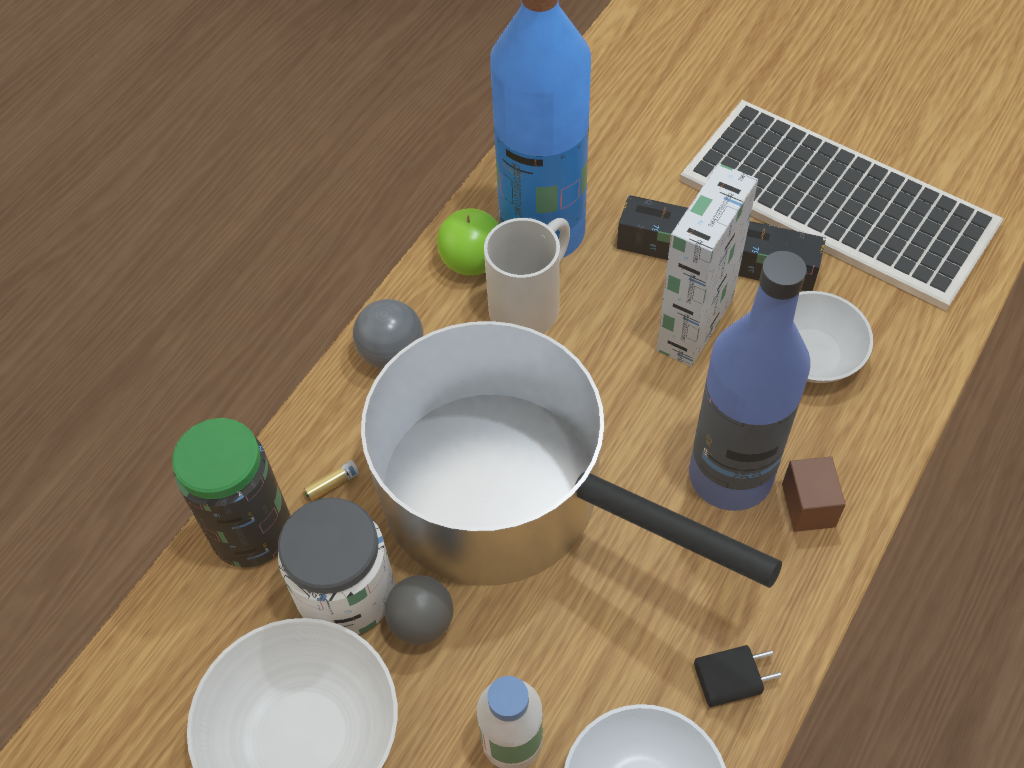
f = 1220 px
Query: So how far away from us is the jar located at (231, 491) in this picture?
Result: About 37.6 inches.
Query: what depth is the spot at (81, 394) at
Result: It's roughly 85.5 inches from the lens.
Query: Find the distance between the block located at (813, 494) and the pot located at (505, 459).
Result: It's about 10.8 inches.
Query: What's the straight distance from the spot at (866, 136) over to the box located at (705, 263)?
Result: roughly 15.5 inches
Query: If I'm looking through this camera, how far away is the pot located at (505, 459)?
Result: About 43.8 inches.
Query: From the camera, how far is the block located at (813, 494)?
Result: Close to 41.0 inches.
Query: Which is closer to the camera if you compare the spot at (866, 136) and the box located at (705, 263)?
Result: the box located at (705, 263)
